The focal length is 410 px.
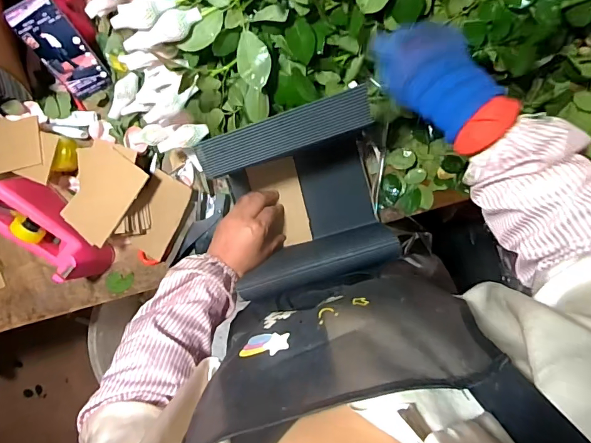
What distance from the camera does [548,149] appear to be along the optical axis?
0.388 m

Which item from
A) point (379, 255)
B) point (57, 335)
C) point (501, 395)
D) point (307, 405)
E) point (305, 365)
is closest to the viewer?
point (501, 395)

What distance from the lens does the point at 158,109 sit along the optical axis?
54.7 cm

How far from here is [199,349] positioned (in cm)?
50.1

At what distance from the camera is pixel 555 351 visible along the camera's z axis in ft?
0.857

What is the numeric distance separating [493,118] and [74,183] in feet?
2.050

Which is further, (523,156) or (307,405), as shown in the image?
(523,156)

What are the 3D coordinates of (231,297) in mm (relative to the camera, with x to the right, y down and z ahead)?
(-89, 104, 554)

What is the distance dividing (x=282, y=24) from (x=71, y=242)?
0.466 metres

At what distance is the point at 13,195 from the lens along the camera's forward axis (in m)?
0.607

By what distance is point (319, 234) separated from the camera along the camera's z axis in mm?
678

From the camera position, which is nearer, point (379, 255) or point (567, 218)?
point (567, 218)

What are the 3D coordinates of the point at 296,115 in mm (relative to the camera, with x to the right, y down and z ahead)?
(0, -127, 493)

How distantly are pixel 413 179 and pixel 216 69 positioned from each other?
0.351m

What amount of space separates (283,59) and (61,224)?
438mm

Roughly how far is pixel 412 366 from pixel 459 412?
1.61 inches

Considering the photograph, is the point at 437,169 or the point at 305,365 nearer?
the point at 305,365

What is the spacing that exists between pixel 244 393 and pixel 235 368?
35 mm

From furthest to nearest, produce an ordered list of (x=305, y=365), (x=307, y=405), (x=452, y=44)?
1. (x=452, y=44)
2. (x=305, y=365)
3. (x=307, y=405)

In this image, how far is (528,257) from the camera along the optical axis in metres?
0.418

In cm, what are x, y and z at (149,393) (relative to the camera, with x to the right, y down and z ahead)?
(-15.9, 18.7, 43.2)

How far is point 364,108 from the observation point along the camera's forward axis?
0.486 metres

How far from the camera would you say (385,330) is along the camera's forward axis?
1.067 ft
